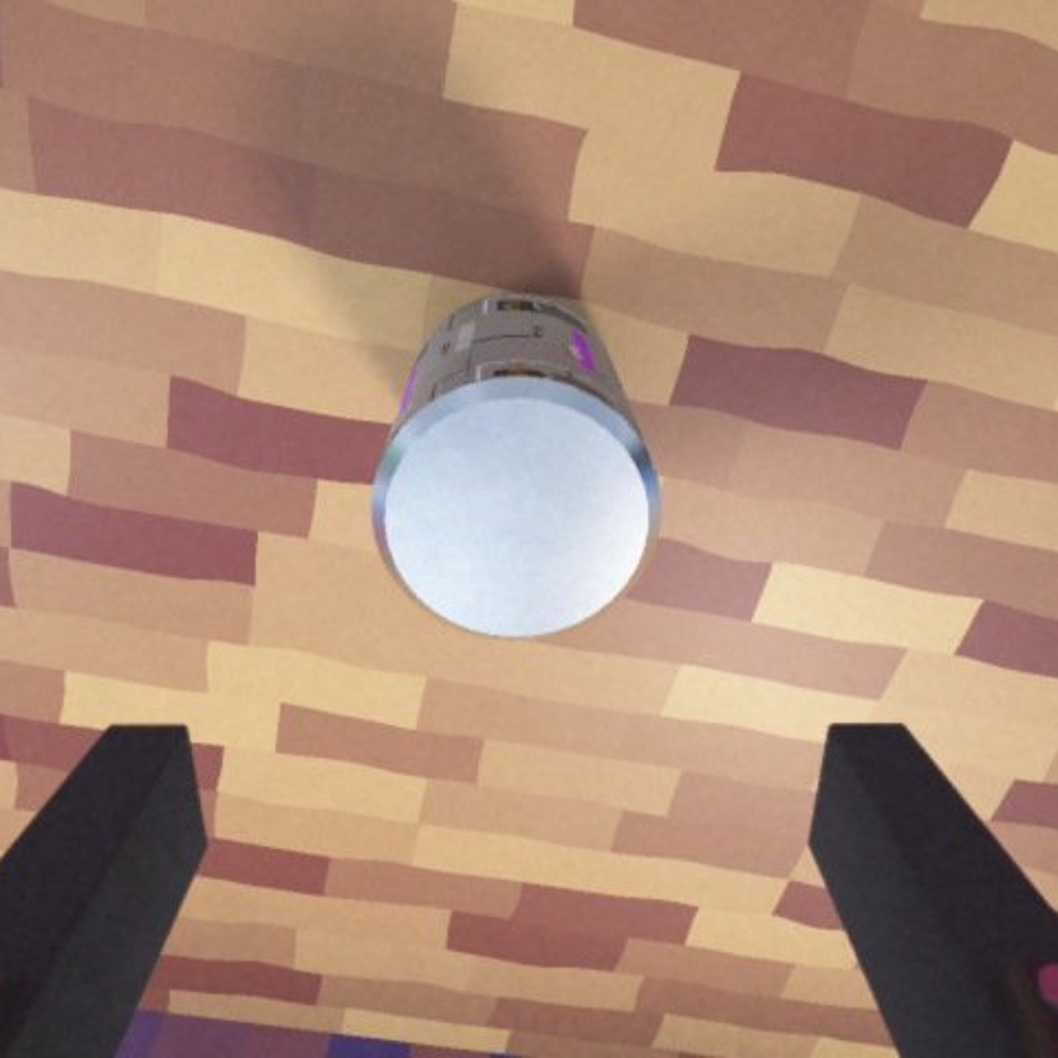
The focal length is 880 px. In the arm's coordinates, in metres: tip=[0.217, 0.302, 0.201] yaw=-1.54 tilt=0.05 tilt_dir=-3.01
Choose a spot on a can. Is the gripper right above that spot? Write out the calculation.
Can: pixel (514, 474)
Spot straight below the gripper: (508, 438)
Offset right in the picture ≈ 0.002 m
Offset up in the picture ≈ -0.009 m
Picture right, in the arm's axes = (cos(yaw), sin(yaw)) = (cos(-1.54), sin(-1.54)) = (0.031, -1.000)
Picture up, in the arm's axes = (-sin(yaw), cos(yaw)) = (1.000, 0.031)
Move = offset right * picture right + offset up * picture up = 0.002 * (0.031, -1.000) + (-0.009) * (1.000, 0.031) = (-0.009, -0.002) m
New position = tip + move = (0.217, 0.302) + (-0.009, -0.002) = (0.208, 0.300) m
Distance to move = sqrt((-0.009)^2 + (-0.002)^2) = 0.009 m
Lined up (within 0.02 m)? 0.009 < 0.02, so yes
